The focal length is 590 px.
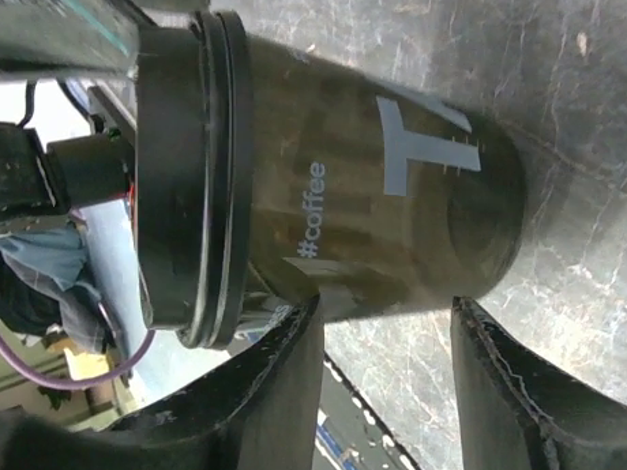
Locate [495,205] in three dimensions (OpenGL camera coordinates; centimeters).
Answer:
(5.5, 0.9, -17.2)

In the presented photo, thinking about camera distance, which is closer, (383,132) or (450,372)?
(383,132)

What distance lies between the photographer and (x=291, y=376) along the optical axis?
0.099m

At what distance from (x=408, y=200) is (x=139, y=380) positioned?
32.48 inches

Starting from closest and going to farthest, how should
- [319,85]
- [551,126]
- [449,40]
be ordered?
[319,85]
[551,126]
[449,40]

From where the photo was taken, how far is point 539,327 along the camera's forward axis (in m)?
0.200

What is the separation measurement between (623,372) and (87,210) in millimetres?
779

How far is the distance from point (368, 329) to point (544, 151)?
152 mm

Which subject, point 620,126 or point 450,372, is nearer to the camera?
point 620,126

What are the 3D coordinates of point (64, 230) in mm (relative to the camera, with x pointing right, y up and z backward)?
(-359, 6, -915)

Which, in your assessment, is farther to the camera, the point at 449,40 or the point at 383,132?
the point at 449,40

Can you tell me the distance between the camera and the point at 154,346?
0.747 metres

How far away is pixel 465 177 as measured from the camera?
0.529 feet

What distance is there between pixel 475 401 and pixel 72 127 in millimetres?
704

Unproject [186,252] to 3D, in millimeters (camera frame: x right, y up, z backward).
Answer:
(-26, -4, -128)

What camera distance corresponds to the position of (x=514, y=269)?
0.202m

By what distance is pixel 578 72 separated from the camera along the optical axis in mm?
160

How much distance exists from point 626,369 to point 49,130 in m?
0.792

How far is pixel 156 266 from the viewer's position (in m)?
0.129

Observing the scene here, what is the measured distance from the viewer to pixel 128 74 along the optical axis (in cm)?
17.9

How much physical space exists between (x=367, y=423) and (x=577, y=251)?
0.192 m

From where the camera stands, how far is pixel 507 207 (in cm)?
17.7

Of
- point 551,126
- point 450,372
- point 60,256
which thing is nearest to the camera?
point 551,126
